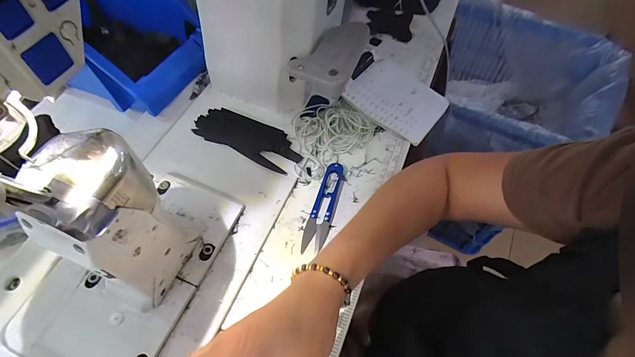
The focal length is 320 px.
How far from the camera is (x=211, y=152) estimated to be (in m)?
0.41

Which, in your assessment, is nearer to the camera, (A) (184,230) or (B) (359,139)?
(A) (184,230)

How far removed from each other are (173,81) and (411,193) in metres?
0.35

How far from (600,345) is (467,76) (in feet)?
3.04

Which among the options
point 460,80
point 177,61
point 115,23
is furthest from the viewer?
point 460,80

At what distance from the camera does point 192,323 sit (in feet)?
1.04

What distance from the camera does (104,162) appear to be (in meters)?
0.20

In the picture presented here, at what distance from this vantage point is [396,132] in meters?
0.43

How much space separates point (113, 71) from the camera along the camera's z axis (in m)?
0.40

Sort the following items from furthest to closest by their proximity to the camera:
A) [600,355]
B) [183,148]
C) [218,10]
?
[183,148] → [218,10] → [600,355]

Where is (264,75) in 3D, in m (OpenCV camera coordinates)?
(-0.067, -0.131, 0.410)

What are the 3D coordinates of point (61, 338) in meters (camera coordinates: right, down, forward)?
(-0.235, 0.147, 0.298)

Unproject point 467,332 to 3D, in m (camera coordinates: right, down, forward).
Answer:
(0.134, 0.138, 0.289)

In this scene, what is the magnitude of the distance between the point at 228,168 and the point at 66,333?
0.22 metres

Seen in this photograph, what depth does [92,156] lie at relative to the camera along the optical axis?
196 mm

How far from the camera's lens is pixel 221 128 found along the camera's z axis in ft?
1.37

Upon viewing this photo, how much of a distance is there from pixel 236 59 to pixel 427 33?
1.102 ft

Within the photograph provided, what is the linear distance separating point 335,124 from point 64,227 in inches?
12.62

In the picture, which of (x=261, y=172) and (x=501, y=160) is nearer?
(x=501, y=160)

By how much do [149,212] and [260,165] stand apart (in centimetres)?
17.5

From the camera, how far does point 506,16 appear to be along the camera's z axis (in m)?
0.82

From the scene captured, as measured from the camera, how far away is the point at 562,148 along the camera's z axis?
265 millimetres

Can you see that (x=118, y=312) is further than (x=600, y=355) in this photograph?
Yes
